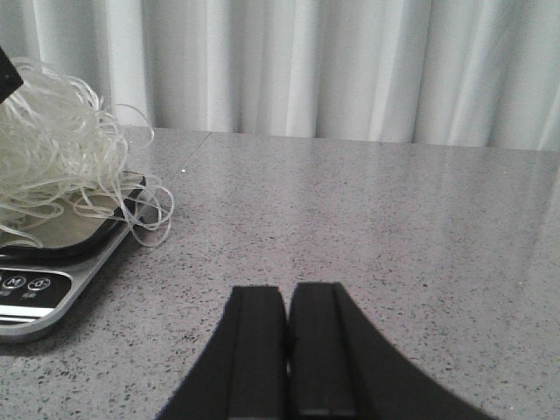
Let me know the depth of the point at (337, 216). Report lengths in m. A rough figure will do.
The depth is 0.42m.
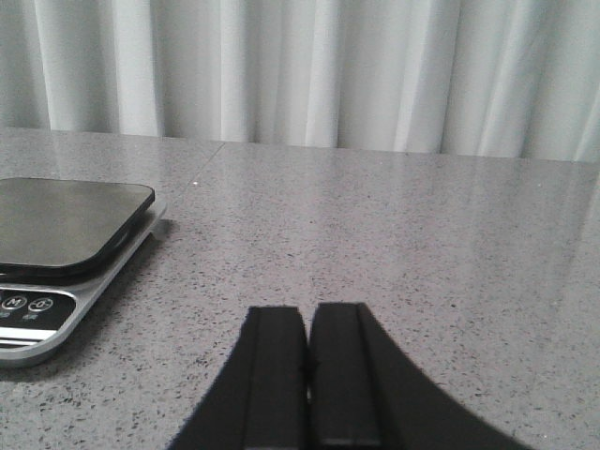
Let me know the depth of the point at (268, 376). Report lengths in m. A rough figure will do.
The depth is 0.08m.
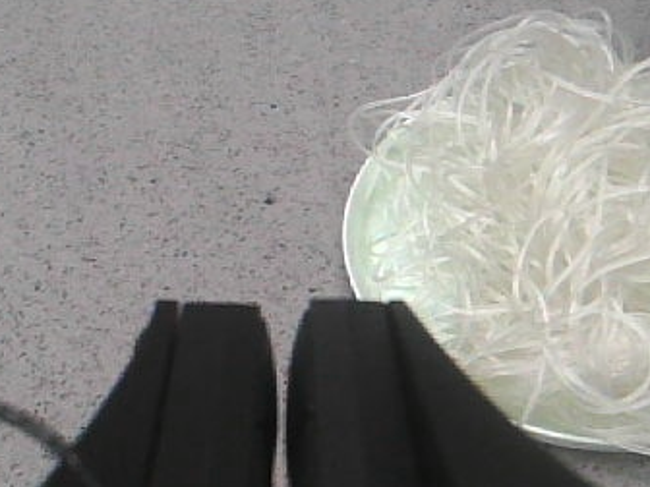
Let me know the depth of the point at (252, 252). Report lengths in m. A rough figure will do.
The depth is 0.40m.
